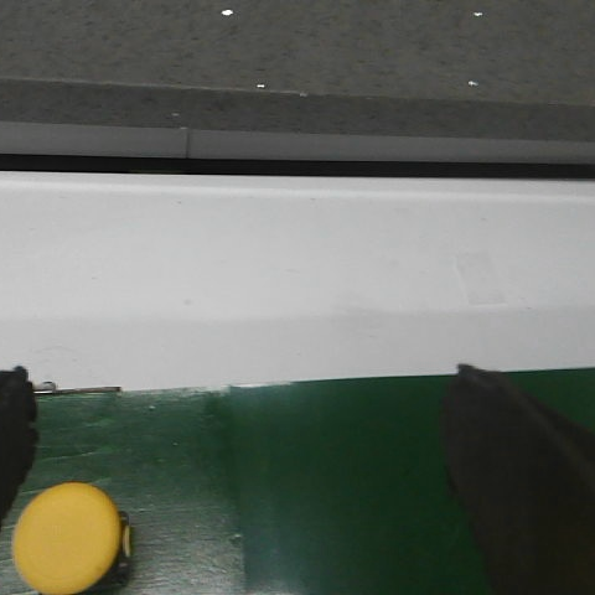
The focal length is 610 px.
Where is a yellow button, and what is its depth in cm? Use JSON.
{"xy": [68, 532], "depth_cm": 23.5}
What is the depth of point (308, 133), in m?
0.457
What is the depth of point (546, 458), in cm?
8.7
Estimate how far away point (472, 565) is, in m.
0.301
